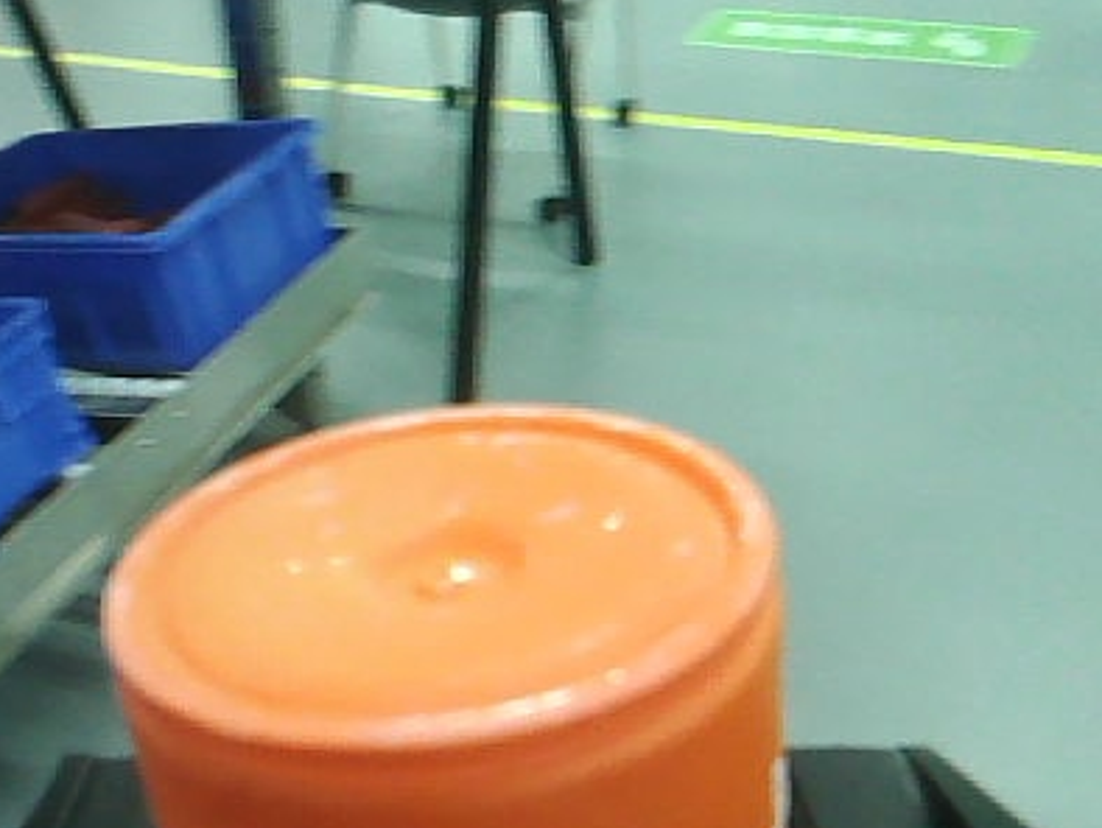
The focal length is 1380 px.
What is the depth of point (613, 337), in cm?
234.3
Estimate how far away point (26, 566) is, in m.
1.273
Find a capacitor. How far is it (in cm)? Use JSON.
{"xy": [448, 653], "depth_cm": 8.4}
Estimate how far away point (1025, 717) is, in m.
1.570
